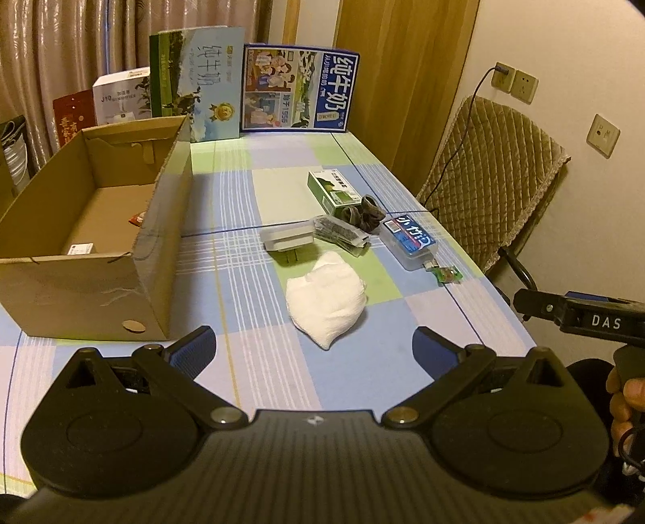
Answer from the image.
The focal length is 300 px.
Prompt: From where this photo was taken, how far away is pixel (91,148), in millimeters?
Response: 407 millimeters.

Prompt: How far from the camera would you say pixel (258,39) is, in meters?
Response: 1.233 meters.

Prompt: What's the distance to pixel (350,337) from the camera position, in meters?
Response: 0.327 meters.

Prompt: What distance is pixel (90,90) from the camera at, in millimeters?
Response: 441 millimeters.

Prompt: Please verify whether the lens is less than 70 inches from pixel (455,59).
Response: Yes.

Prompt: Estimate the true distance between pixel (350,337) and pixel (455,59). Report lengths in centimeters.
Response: 100.7 centimeters.

